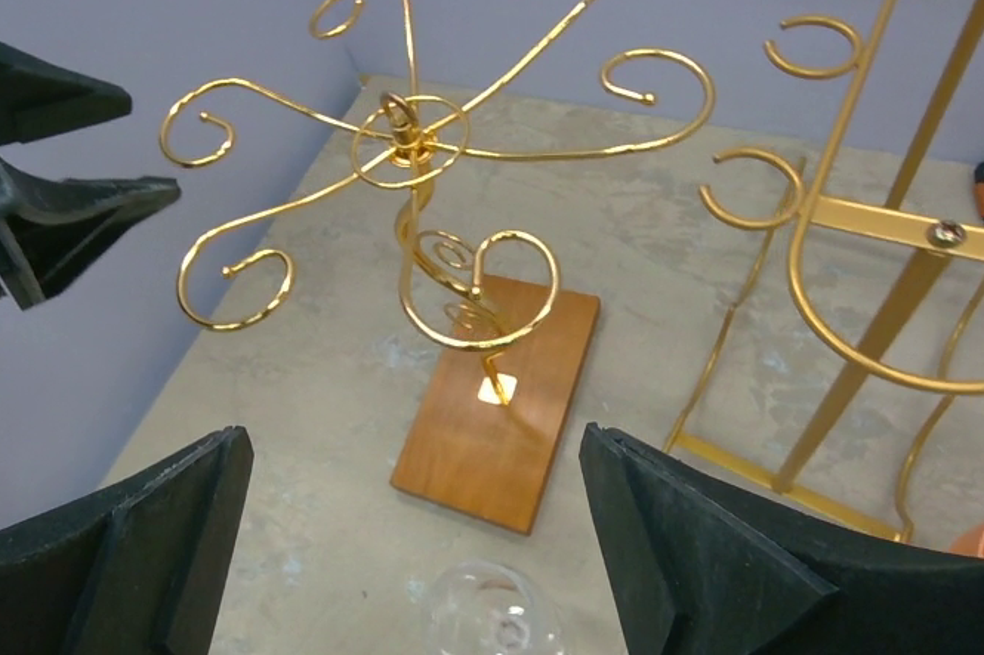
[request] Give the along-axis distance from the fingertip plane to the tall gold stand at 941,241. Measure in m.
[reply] 0.066 m
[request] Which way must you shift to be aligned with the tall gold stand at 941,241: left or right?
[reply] right
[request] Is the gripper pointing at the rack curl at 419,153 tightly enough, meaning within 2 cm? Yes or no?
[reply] no
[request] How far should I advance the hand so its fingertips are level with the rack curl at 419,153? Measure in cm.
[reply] 17.3 cm
